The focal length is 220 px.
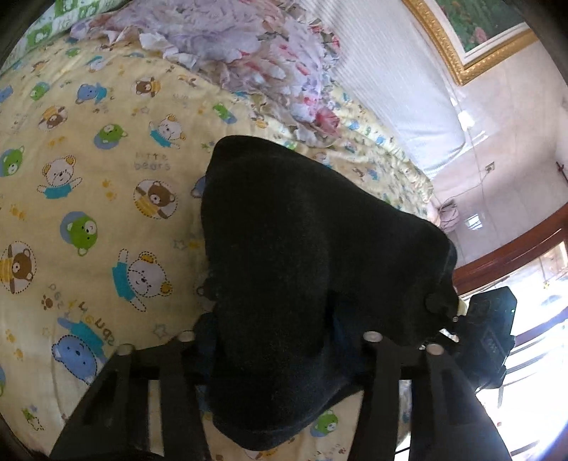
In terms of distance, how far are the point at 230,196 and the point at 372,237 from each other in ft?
0.292

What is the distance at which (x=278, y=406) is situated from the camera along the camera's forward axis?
75 mm

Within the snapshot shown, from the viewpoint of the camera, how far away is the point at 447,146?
611mm

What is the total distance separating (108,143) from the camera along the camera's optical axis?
11.1cm

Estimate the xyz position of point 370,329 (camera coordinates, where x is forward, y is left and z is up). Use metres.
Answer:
(0.081, -0.039, -0.038)

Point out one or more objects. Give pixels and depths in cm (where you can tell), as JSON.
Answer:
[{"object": "bed", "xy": [88, 198]}, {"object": "black pants", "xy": [312, 270], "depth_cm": 9.9}]

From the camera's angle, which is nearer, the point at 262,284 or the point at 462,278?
the point at 262,284

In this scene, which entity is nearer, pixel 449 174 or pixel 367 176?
pixel 367 176

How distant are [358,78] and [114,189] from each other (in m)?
0.559

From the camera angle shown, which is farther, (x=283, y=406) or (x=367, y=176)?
(x=367, y=176)

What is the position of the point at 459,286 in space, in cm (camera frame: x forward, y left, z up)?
(139.3, -157.7, -41.2)

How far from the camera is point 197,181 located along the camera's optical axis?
15.2 cm

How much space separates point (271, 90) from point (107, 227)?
0.270 meters

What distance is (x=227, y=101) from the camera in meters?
0.199

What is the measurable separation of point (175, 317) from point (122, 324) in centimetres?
3.1

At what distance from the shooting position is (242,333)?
8.6 centimetres

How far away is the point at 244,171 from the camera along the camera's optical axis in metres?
0.103

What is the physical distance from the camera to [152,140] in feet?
0.445
